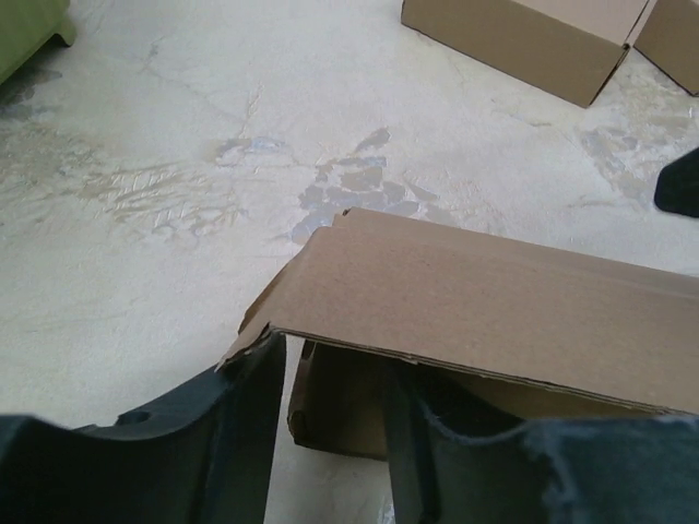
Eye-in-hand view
1. From what you can see on screen, is the box seen at column 591, row 335 up or down from the brown cardboard seen at column 668, row 40?
down
2. From the wrist camera's view, toward which side should the box seen at column 591, row 335 be moved to get in line with the gripper?
left
3. The gripper should line up with the brown cardboard seen at column 668, row 40; which way should it move sideways?
right
4. Assess: does a 100 millimeters forward motion of the gripper leave the fingertips short of the brown cardboard seen at column 668, row 40? Reply YES or NO.
YES
